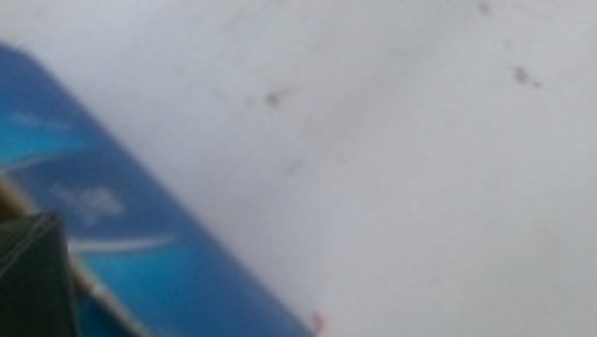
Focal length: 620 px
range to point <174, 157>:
14.6 in.
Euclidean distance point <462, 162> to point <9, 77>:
9.7 in.
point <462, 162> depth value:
14.1 in.
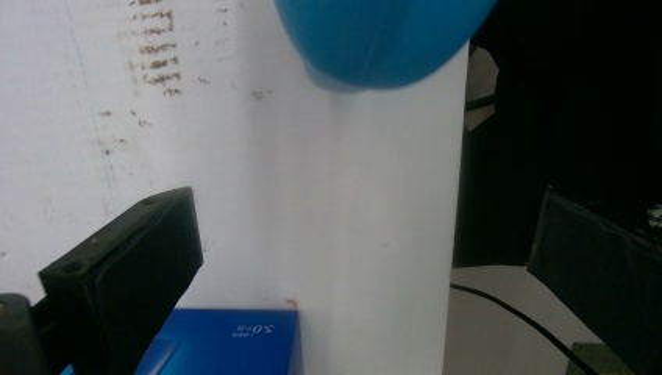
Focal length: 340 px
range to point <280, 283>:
12.3 in.
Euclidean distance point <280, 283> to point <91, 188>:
7.2 in.
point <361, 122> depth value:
10.7 in.
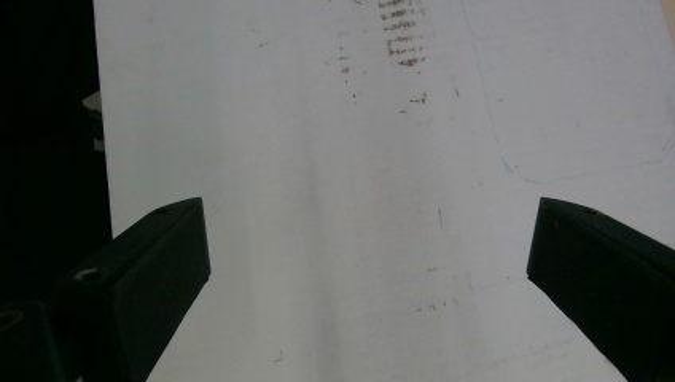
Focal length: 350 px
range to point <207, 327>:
9.3 in.
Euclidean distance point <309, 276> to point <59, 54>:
15.7 in.
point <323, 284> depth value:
9.9 in.
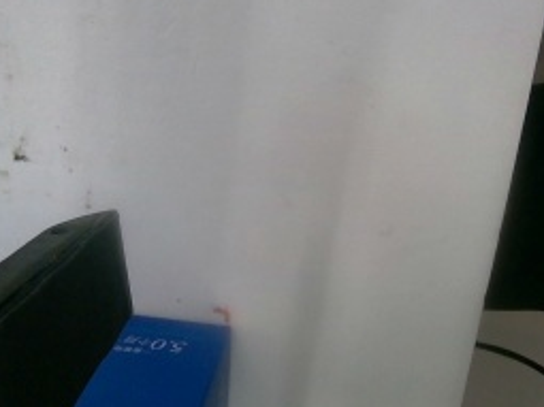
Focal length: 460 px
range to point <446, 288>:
9.8 in.
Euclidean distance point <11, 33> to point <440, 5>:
8.2 in.
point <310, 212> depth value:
9.7 in.
